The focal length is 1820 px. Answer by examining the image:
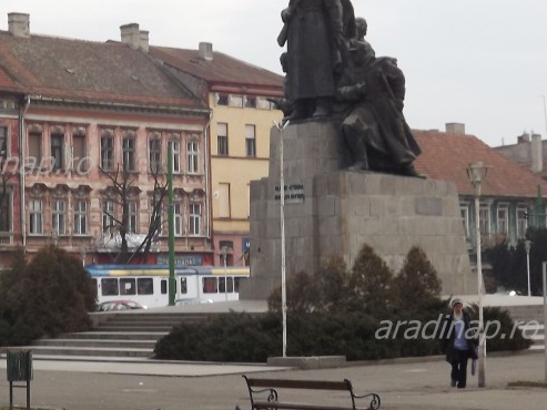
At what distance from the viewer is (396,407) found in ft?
75.6

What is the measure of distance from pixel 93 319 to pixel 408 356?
1019cm

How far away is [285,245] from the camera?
39225 mm

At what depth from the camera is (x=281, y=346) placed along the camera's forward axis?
3364cm

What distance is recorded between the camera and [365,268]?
117 ft

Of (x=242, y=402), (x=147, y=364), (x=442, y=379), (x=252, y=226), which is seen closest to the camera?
(x=242, y=402)

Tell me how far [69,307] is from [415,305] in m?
9.56

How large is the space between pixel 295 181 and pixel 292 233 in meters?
1.17

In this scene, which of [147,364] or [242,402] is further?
[147,364]

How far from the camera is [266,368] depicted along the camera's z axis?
1271 inches

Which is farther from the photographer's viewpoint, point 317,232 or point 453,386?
point 317,232

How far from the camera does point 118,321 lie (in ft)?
136

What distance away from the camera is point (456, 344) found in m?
26.9

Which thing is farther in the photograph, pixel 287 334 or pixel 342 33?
pixel 342 33

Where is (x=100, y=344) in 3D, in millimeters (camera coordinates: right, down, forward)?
(-3719, 2992, 39179)

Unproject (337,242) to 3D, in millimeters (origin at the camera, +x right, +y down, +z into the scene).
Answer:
(1363, 787, 38519)

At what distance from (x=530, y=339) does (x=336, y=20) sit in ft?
27.5

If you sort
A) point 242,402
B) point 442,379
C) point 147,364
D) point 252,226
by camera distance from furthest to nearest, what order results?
point 252,226, point 147,364, point 442,379, point 242,402

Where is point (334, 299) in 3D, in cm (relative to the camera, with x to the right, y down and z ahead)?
(119, 185, 3540)

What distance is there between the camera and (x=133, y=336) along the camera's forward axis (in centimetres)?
3920

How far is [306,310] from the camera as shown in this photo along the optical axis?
35.6 meters

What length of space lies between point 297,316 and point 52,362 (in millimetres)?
5575

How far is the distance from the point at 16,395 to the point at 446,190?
16644 mm
